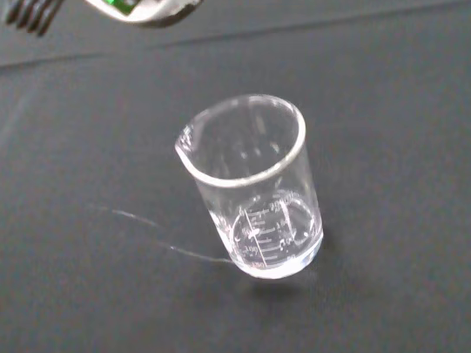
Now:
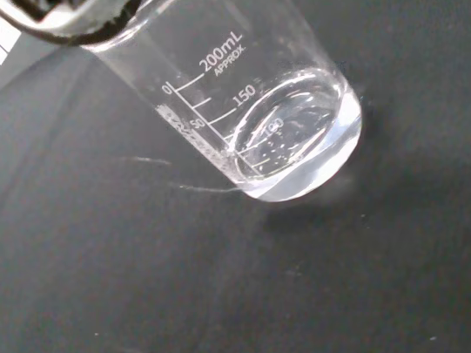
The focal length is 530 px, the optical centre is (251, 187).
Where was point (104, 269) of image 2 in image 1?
[101, 304]
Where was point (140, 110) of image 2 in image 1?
[116, 167]
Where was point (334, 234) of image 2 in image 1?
[305, 309]
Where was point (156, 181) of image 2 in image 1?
[145, 238]
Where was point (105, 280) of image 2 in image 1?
[104, 313]
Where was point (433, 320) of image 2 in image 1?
out of view
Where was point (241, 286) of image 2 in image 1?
[237, 334]
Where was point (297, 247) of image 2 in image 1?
[278, 313]
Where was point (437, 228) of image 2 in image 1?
[370, 317]
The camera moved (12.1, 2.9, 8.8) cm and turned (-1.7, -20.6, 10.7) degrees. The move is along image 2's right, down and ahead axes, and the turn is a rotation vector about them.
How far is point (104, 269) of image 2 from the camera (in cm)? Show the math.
Same point in image 1: (101, 304)
Lens distortion: small
Without the rotation = (101, 304) rotated by (1.7, 20.6, -10.7) degrees = (317, 292)
Parallax in x = 317 − 104 = 213 px
Pixels from centre = 317 − 251 = 66 px
Depth = (focal length × move right − pixels from centre × move ahead) / parallax = (530 × 12.1 − 66 × 8.8) / 213 = (6413 − 580.8) / 213 = 5832.2 / 213 = 27.4 cm
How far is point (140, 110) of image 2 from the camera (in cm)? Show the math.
Same point in image 1: (116, 167)
Lens distortion: small
Without the rotation = (116, 167) rotated by (1.7, 20.6, -10.7) degrees = (306, 159)
Parallax in x = 306 − 140 = 166 px
Pixels from centre = 306 − 251 = 55 px
Depth = (focal length × move right − pixels from centre × move ahead) / parallax = (530 × 12.1 − 55 × 8.8) / 166 = (6413 − 484) / 166 = 5929 / 166 = 35.7 cm
